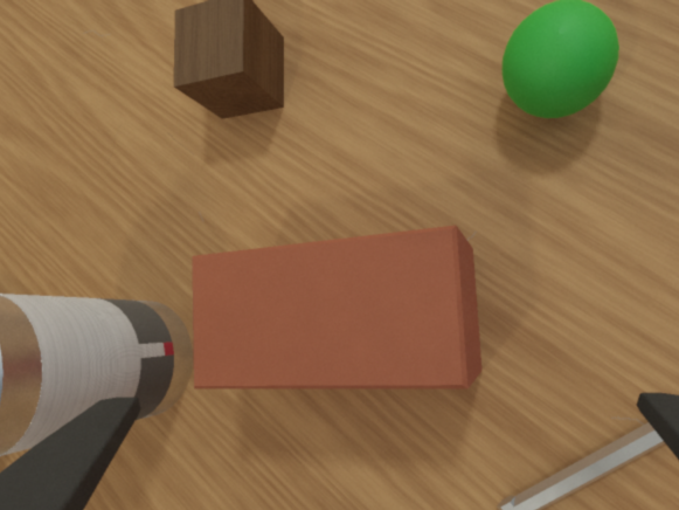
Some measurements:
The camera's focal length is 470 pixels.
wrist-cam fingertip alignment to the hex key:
0.080 metres to the right and 0.091 metres down
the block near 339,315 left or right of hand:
left
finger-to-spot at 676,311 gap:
0.152 metres
